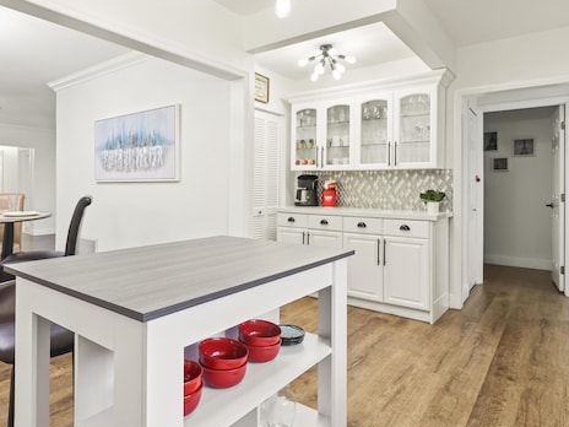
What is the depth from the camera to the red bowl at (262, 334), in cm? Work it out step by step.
Opposite edges: (238, 332), (281, 332)
Real size across the line of sight ≈ 15.7 cm
Size in the image = 281 − 238 = 43 px
Focal length ≈ 410 px
Depth = focal length × real size / size in the image = 410 × 15.7 / 43 = 149.7 cm
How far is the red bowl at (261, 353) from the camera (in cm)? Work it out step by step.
Opposite edges: (248, 353), (280, 349)
Real size across the line of sight ≈ 10.6 cm
Size in the image = √((280 − 248)² + (353 − 349)²) = 32 px
Depth = focal length × real size / size in the image = 410 × 10.6 / 32 = 135.8 cm
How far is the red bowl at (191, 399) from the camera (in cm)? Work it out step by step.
Opposite edges: (202, 385), (184, 416)
Real size across the line of sight ≈ 9.1 cm
Size in the image = √((202 − 184)² + (416 − 385)²) = 36 px
Depth = focal length × real size / size in the image = 410 × 9.1 / 36 = 103.6 cm
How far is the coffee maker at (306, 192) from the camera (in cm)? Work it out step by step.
Opposite edges: (306, 173), (306, 206)
Real size across the line of sight ≈ 36.4 cm
Size in the image = 206 − 173 = 33 px
Depth = focal length × real size / size in the image = 410 × 36.4 / 33 = 452.2 cm
